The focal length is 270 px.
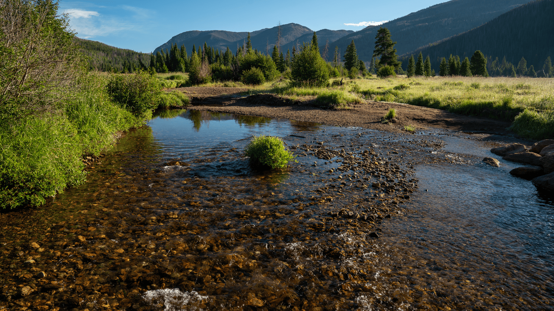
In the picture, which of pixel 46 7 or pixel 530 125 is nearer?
pixel 46 7

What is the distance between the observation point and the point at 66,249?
4074 millimetres

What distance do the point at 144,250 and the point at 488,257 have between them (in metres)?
5.21

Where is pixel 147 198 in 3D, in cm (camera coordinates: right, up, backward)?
(-282, -94, -596)

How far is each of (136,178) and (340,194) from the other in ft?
17.1

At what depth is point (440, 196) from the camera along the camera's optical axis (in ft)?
20.8

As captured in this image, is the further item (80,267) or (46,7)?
(46,7)

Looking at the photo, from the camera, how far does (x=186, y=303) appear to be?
10.5ft

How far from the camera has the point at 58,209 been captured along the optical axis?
17.6 ft

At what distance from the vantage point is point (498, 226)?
5074 millimetres

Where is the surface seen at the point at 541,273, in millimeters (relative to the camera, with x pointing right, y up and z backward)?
(3702, -1652, -3826)

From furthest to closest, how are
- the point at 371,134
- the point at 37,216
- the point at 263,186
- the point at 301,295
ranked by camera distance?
1. the point at 371,134
2. the point at 263,186
3. the point at 37,216
4. the point at 301,295

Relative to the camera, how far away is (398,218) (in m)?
5.27

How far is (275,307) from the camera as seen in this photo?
10.4 feet

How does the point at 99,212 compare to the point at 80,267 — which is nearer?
the point at 80,267

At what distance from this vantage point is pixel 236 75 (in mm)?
45438

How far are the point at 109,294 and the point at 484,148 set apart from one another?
13.0 metres

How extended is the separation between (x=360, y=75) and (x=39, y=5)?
5131 centimetres

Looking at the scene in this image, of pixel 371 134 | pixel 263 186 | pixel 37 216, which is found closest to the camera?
pixel 37 216

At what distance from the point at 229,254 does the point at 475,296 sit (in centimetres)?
324

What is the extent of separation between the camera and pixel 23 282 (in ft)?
11.0

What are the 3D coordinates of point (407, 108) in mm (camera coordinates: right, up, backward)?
(9444, 3363, -19703)

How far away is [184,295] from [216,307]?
0.45 m
